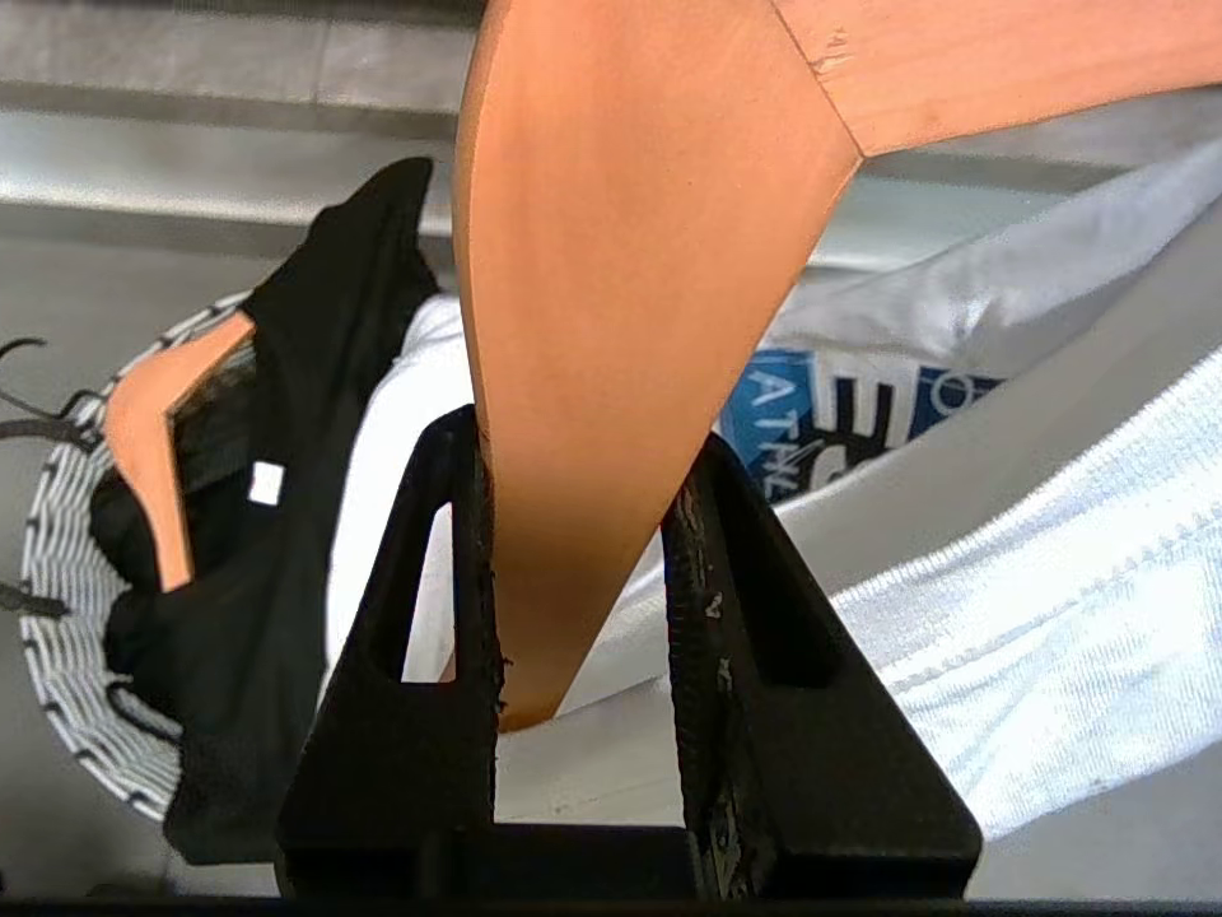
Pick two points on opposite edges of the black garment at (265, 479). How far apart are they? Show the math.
Actual size ~ 40.6 cm
Edges: (164, 829), (345, 203)
Size in the image = sqrt((345 - 164)**2 + (829 - 203)**2) = 652 px
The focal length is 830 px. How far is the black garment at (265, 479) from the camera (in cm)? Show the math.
Depth = focal length * actual size / size in the image = 830 * 40.6 / 652 = 51.7 cm
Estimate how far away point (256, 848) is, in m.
0.475
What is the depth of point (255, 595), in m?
0.508
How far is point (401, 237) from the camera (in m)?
0.551
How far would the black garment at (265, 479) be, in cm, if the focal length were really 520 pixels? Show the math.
Depth = focal length * actual size / size in the image = 520 * 40.6 / 652 = 32.4 cm
